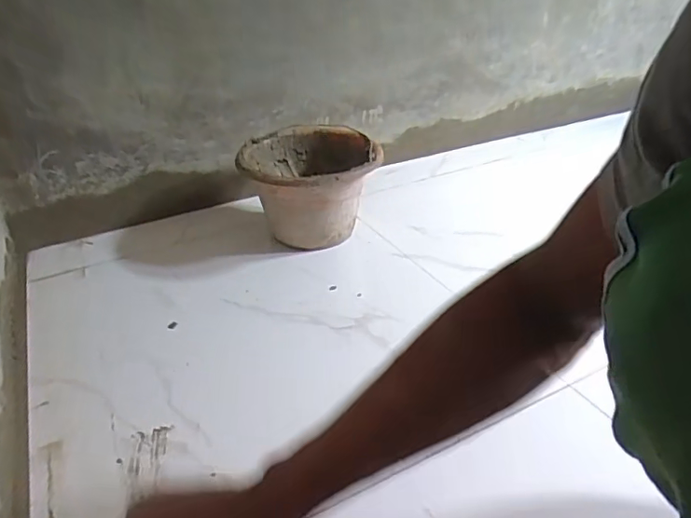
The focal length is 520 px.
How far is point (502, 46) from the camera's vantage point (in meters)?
1.389

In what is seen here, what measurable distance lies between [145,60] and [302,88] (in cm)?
34.1

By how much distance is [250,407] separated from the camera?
64.6cm

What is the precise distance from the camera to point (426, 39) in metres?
1.296

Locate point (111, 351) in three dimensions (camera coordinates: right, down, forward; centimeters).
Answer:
(-33.0, 13.0, 72.7)

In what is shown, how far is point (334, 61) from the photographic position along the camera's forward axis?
1.141m

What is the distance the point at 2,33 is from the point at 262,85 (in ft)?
1.544

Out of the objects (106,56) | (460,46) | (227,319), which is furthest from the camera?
(460,46)

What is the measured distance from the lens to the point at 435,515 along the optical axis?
0.513m

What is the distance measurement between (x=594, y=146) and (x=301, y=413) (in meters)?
1.299

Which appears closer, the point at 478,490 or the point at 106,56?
the point at 478,490

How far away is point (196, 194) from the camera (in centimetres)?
110.1

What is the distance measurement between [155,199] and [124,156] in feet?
0.353

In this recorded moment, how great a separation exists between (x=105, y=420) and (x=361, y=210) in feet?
2.039

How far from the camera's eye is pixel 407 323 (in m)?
0.772

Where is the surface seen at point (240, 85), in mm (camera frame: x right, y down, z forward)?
(-219, -361, 1057)

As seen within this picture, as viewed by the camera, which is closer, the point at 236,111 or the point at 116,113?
the point at 116,113

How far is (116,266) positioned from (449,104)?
2.956 feet

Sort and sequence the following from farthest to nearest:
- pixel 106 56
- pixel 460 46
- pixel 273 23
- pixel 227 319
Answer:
pixel 460 46
pixel 273 23
pixel 106 56
pixel 227 319

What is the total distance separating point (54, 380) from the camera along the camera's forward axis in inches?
26.93

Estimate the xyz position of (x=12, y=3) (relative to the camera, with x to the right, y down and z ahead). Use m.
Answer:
(-0.554, -0.426, 0.824)

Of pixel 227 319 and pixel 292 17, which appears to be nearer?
pixel 227 319

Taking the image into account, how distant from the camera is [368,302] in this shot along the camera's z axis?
0.820m
